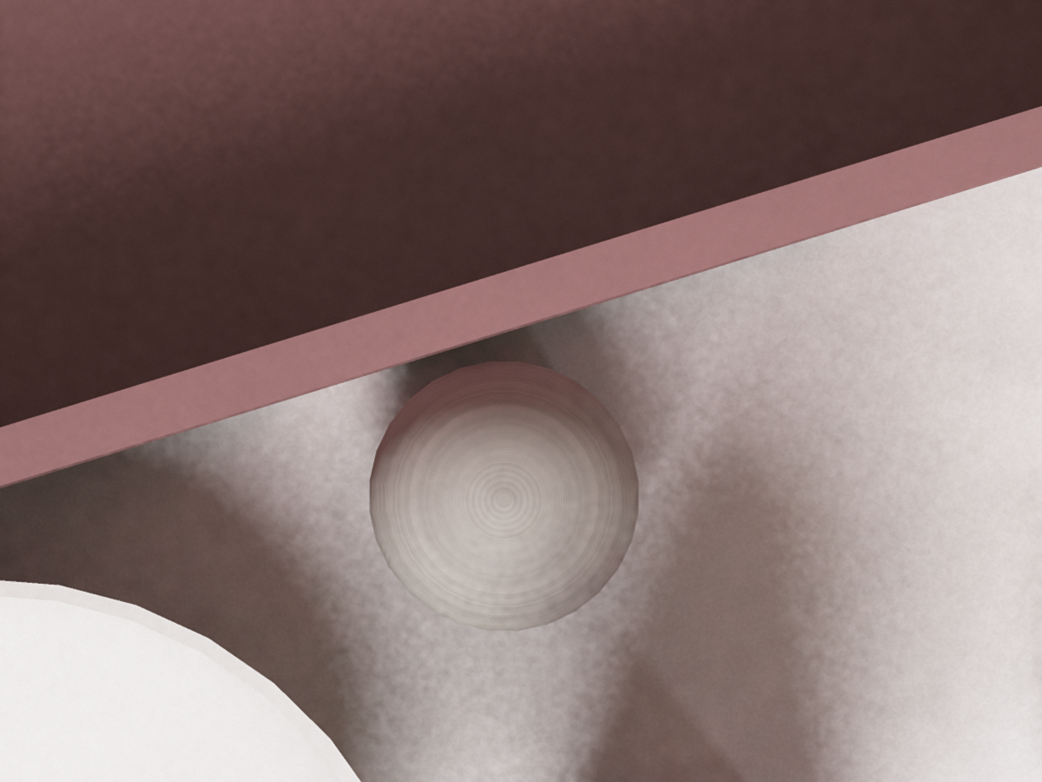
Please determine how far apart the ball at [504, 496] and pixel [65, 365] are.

4.1 inches

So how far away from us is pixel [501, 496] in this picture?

The depth is 29.4 inches.

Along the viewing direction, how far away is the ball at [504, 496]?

I'd estimate 29.4 inches.

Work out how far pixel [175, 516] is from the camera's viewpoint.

That's 31.5 inches.

